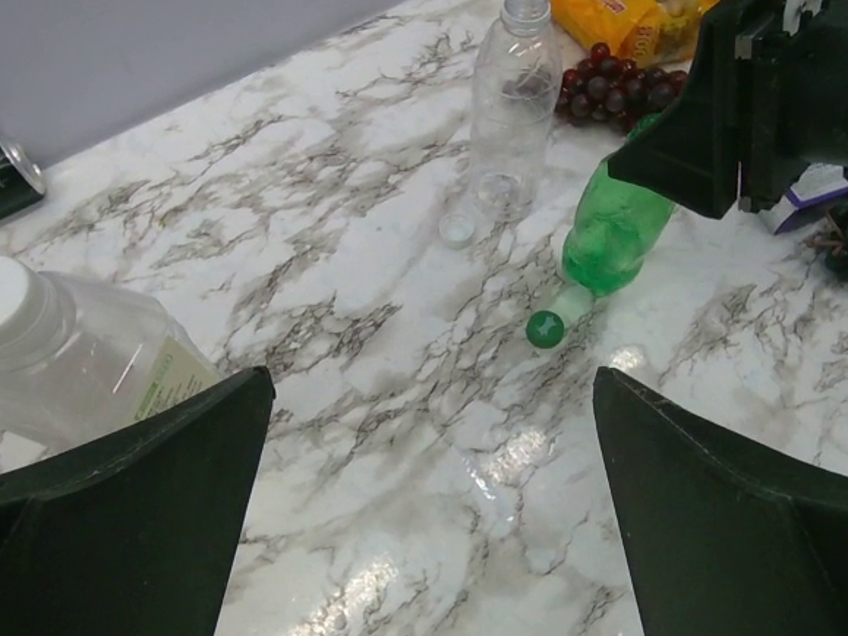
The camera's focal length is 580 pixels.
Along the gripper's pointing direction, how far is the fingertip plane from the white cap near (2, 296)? Around 6.6 centimeters to go.
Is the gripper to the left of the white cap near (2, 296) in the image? No
